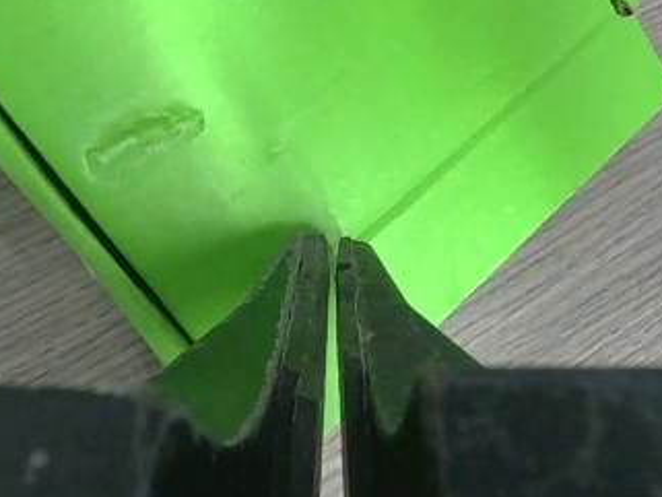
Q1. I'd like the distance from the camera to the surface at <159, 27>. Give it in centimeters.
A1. About 13.4 cm

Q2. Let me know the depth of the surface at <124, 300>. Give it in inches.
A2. About 5.6 in

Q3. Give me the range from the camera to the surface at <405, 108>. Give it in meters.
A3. About 0.157 m

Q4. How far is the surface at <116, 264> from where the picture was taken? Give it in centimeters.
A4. About 13.9 cm

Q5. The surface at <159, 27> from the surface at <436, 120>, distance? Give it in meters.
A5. About 0.057 m

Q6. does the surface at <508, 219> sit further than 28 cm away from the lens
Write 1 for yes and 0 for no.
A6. 0

